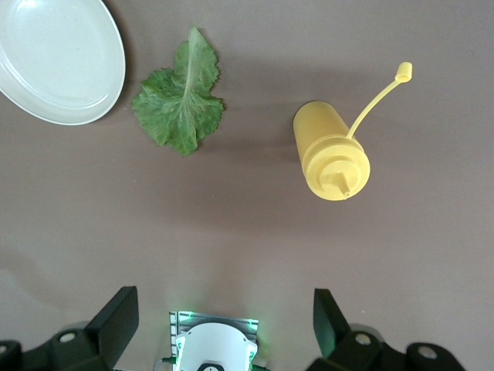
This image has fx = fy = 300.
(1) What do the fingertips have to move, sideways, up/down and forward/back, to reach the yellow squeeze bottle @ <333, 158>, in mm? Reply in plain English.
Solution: You'd move 91 millimetres right, 72 millimetres up and 123 millimetres forward.
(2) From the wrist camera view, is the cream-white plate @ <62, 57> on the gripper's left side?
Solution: yes
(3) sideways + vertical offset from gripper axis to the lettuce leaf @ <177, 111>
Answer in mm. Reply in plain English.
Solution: The alignment correction needed for the lettuce leaf @ <177, 111> in the gripper's frame is 87 millimetres left and 135 millimetres up.
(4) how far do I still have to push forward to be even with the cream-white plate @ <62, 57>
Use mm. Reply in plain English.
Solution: 266 millimetres along the approach axis.
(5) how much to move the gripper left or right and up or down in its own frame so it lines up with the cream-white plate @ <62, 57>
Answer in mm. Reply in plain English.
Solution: The sideways and vertical offset from the gripper's axis to the cream-white plate @ <62, 57> is 240 millimetres left and 206 millimetres up.
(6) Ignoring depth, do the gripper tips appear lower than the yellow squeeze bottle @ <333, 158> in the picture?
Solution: Yes.
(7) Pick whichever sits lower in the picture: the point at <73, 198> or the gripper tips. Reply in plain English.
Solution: The gripper tips are lower in the picture.
